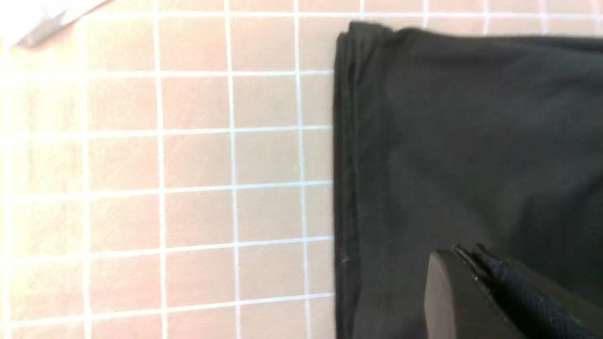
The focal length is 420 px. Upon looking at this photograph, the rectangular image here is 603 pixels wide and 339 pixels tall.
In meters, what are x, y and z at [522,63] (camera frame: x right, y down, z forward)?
(0.166, -0.084, 0.324)

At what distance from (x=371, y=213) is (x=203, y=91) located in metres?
0.146

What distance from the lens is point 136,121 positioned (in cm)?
29.0

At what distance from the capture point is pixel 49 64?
28.4 cm

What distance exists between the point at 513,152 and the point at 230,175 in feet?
0.692

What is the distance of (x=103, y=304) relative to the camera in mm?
281

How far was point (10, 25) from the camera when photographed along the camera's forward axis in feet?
0.893

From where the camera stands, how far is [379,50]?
0.312m

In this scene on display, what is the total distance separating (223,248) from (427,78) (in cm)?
19.2

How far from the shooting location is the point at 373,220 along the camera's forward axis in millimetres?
305

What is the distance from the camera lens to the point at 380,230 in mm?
306

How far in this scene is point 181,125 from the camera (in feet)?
0.962

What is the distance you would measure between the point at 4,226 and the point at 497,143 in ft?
1.134

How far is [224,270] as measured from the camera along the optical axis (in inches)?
11.50

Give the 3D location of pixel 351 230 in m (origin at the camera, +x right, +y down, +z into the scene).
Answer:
(0.035, 0.040, 0.303)

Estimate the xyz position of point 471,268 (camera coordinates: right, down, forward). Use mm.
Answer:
(40, 23, 102)

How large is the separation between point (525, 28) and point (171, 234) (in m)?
0.306

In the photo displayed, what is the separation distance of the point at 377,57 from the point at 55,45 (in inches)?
8.69
